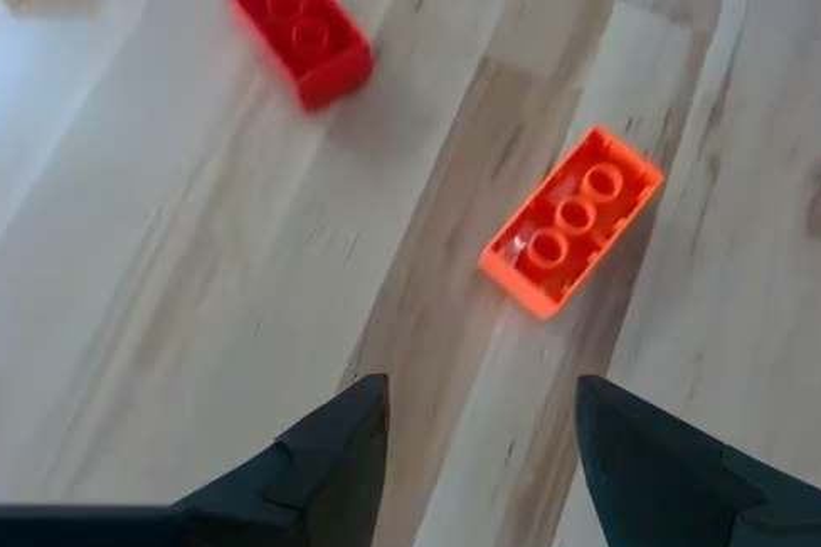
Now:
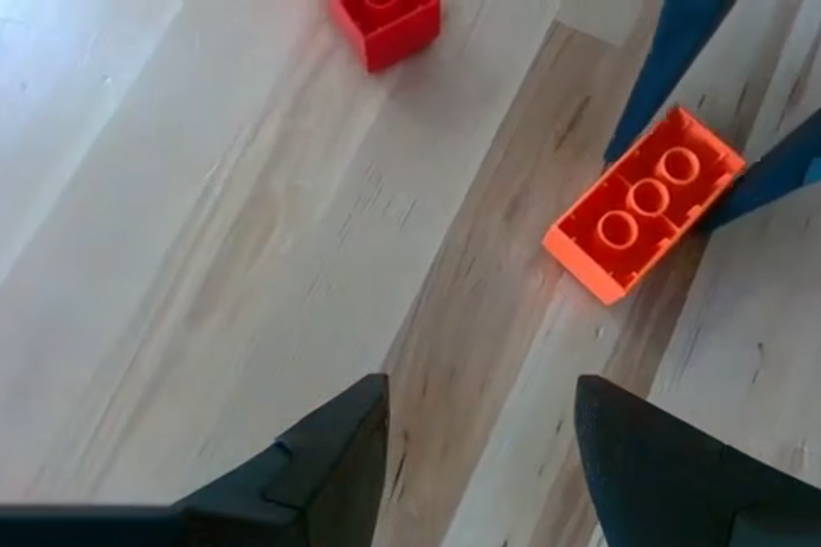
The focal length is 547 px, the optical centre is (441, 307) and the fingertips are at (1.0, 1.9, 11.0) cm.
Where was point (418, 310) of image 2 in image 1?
[366, 340]
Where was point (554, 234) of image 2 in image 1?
[489, 257]
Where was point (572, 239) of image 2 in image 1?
[507, 261]
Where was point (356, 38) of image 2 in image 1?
[289, 81]
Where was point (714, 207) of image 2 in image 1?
[638, 219]
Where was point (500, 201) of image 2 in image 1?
[440, 232]
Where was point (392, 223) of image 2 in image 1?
[336, 256]
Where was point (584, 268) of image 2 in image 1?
[521, 288]
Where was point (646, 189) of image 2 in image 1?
[573, 207]
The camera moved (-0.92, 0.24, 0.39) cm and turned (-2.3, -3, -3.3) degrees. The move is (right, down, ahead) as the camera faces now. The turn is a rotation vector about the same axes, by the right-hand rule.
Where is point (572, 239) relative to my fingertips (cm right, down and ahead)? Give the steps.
Match in image 1: (507, 261)
Lens distortion: small
Corrected for the turn = (507, 261) rotated by (2.3, 3, 3.3) degrees = (540, 243)
Parallax in x = 540 - 572 = -32 px
Pixels from centre = 540 - 441 = 99 px
Depth = (focal length × move right - pixels from centre × move ahead) / parallax = (547 × (-0.92) - 99 × 0.39) / (-32) = (-503.24 - 38.61) / (-32) = -541.85 / (-32) = 16.9 cm
Right of the camera = (x - centre x) × depth / focal length = (572 - 441) × 16.9 / 547 = 4.0 cm
Down from the camera = (y - centre y) × depth / focal length = (239 - 307) × 16.9 / 547 = -2.1 cm
From the fingertips = (right, down, depth) - fingertips = (4.0, -2.1, 16.9) - (1.0, 1.9, 11.0) = (3.0, -4.0, 5.9) cm
Would closing now pinch that exact spot? no
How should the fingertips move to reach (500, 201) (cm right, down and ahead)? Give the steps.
Match in image 1: (440, 232)
Lens distortion: small
Corrected for the turn = (440, 232) rotated by (2.3, 3, 3.3) degrees = (474, 210)
Parallax in x = 474 - 500 = -26 px
Pixels from centre = 474 - 441 = 33 px
Depth = (focal length × move right - pixels from centre × move ahead) / parallax = (547 × (-0.92) - 33 × 0.39) / (-26) = (-503.24 - 12.87) / (-26) = -516.11 / (-26) = 19.9 cm
Right of the camera = (x - centre x) × depth / focal length = (500 - 441) × 19.9 / 547 = 2.1 cm
Down from the camera = (y - centre y) × depth / focal length = (201 - 307) × 19.9 / 547 = -3.9 cm
From the fingertips = (right, down, depth) - fingertips = (2.1, -3.9, 19.9) - (1.0, 1.9, 11.0) = (1.1, -5.8, 8.9) cm
Would closing now pinch that exact spot? no
